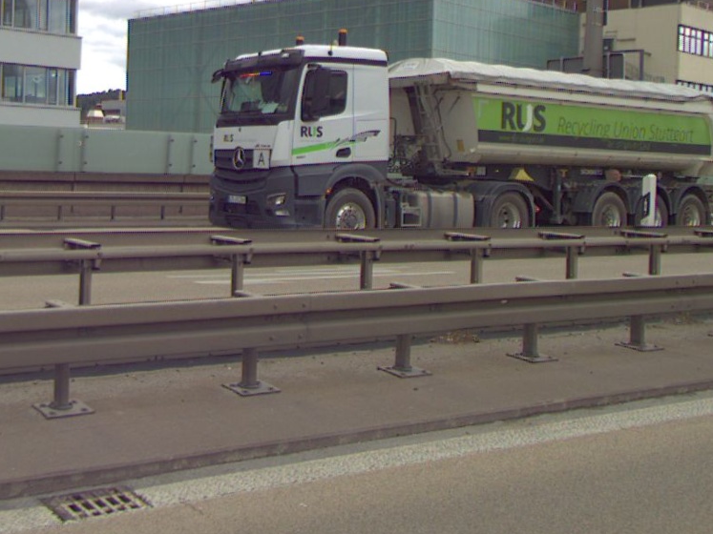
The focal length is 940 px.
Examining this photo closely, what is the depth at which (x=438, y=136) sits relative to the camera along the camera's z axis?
18.9 m

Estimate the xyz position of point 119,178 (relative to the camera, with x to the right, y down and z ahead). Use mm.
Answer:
(-5702, -2027, 22204)

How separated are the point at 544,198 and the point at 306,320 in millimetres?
13557

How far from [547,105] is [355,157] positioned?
477cm

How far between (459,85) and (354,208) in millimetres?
4038

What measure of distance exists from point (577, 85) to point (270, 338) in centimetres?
1437

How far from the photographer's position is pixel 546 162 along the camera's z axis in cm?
1955

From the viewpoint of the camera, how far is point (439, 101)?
19158 mm

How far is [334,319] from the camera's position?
6.23m

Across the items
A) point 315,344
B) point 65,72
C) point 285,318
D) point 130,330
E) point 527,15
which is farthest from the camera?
point 527,15

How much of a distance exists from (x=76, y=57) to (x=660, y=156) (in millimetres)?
34019

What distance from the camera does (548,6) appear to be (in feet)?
268

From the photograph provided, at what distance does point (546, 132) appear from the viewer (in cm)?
1868

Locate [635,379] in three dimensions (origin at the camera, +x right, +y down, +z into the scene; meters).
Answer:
(1.91, 0.75, 7.43)

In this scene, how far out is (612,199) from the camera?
20.3m

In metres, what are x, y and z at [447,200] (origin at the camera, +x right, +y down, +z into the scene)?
(1.51, -1.15, 17.21)

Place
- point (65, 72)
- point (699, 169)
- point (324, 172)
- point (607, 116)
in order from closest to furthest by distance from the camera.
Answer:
point (324, 172) → point (607, 116) → point (699, 169) → point (65, 72)

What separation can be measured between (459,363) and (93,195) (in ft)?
48.5

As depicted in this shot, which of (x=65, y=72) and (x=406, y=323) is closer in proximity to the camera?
(x=406, y=323)

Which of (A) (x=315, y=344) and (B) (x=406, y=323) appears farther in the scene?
(A) (x=315, y=344)

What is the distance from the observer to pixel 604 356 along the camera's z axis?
315 inches

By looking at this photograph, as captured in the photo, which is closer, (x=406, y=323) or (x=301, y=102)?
(x=406, y=323)

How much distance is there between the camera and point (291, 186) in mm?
16082
